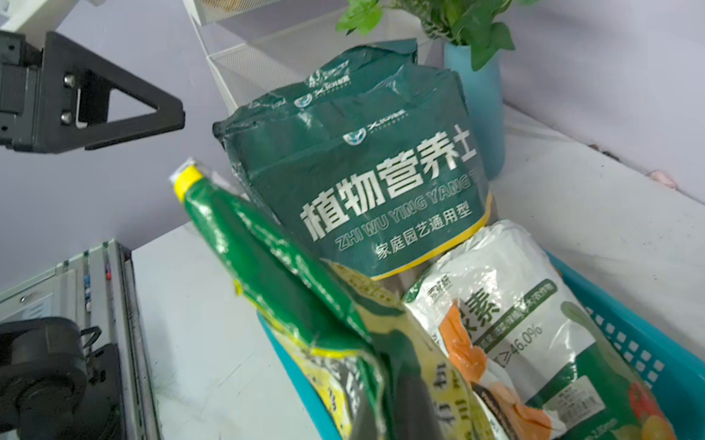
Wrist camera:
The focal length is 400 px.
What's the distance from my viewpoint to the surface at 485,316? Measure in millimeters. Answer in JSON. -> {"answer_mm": 319}
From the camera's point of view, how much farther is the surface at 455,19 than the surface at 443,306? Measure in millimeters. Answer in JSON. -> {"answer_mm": 134}
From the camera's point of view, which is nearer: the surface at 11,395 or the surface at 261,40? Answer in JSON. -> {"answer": "surface at 11,395"}
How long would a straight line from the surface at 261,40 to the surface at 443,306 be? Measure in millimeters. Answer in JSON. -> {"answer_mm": 508}
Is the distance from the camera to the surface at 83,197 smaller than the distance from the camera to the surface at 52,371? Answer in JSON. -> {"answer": false}
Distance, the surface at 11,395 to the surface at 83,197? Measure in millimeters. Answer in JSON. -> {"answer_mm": 358}
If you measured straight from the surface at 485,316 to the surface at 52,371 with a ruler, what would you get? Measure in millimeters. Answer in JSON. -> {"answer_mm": 395}
